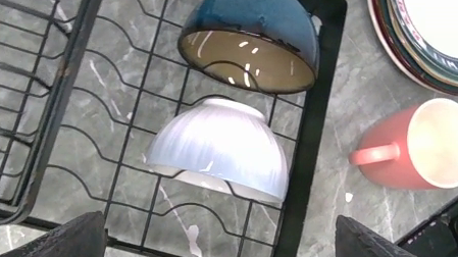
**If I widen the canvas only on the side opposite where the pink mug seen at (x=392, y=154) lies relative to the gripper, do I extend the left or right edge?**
left

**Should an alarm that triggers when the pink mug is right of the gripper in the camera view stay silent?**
no

